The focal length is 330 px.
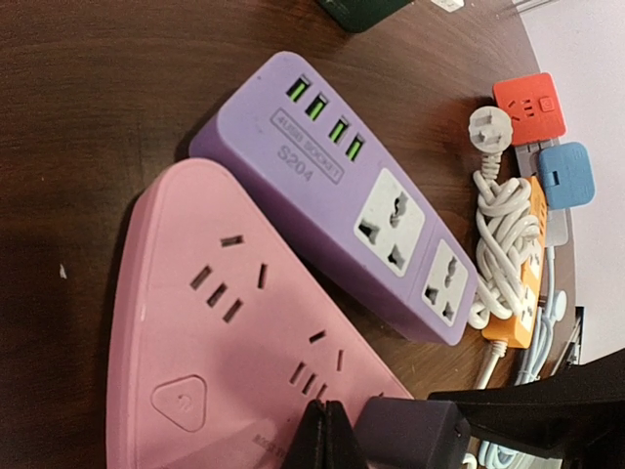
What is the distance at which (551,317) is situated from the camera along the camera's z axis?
300mm

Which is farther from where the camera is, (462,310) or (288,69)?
(462,310)

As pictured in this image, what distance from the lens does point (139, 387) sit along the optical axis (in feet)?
0.207

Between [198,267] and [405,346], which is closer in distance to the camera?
[198,267]

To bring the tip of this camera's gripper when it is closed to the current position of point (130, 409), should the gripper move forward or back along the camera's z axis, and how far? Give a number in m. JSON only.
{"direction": "back", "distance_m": 0.032}

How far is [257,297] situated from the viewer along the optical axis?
3.52 inches

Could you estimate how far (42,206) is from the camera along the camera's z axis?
80 millimetres

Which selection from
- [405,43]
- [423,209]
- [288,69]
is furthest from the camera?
[405,43]

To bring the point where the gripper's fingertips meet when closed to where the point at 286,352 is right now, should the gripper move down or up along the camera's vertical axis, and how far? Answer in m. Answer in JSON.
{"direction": "up", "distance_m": 0.021}

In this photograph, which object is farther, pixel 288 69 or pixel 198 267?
pixel 288 69

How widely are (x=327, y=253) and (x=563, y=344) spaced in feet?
1.893

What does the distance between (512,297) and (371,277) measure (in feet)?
0.422

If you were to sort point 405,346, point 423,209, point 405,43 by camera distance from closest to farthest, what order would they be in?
point 423,209
point 405,346
point 405,43

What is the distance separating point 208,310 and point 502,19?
0.595 m

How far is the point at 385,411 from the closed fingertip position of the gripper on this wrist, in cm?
2.3

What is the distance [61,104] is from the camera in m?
0.082

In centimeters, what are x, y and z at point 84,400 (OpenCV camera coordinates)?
(-8.0, 5.3, 8.3)

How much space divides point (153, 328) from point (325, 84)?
3.95 inches

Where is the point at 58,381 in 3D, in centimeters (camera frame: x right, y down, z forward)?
(-8.7, 4.6, 7.8)

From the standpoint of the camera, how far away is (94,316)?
89 millimetres

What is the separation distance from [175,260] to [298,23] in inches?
5.52

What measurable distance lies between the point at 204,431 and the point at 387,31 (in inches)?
9.43

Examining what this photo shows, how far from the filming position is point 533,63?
1.575ft

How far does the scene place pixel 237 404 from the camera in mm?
79

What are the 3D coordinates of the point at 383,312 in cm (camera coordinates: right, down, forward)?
(2.9, 3.2, 14.9)

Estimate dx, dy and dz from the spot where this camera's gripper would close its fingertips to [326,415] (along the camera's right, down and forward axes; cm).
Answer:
(0.0, -0.6, -1.2)

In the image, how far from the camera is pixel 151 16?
0.330ft
